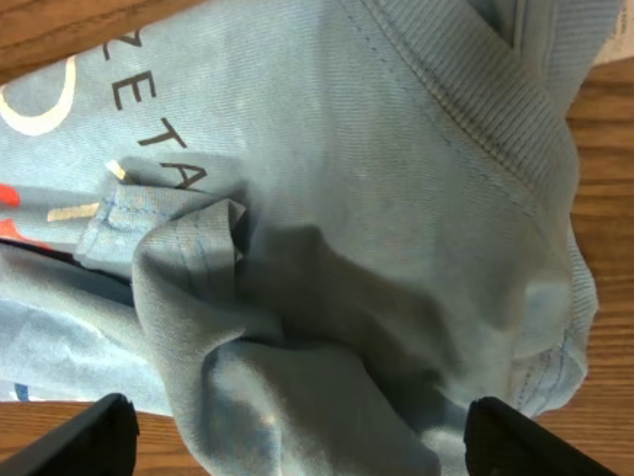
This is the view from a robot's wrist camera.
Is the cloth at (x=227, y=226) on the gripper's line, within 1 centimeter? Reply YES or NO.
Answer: NO.
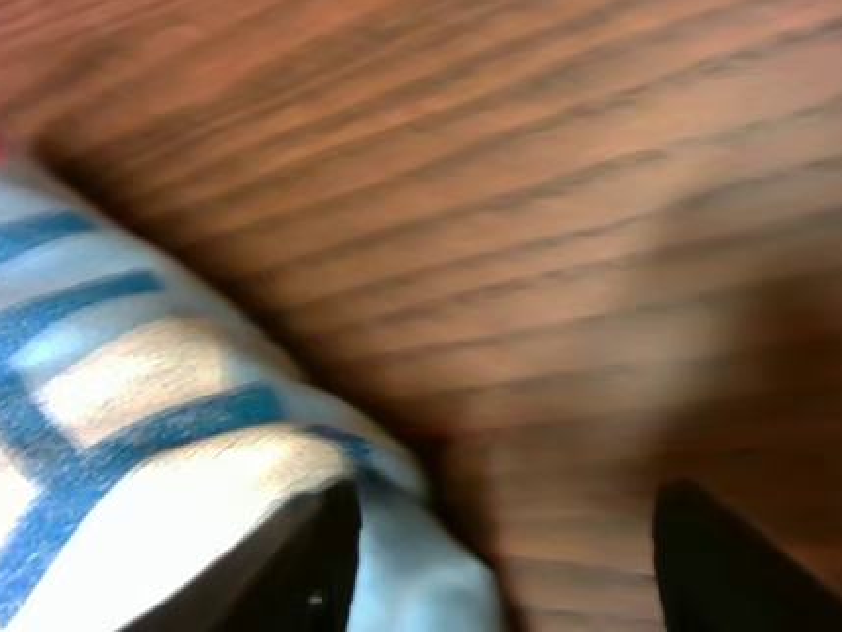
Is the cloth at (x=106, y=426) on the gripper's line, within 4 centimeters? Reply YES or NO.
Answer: NO.
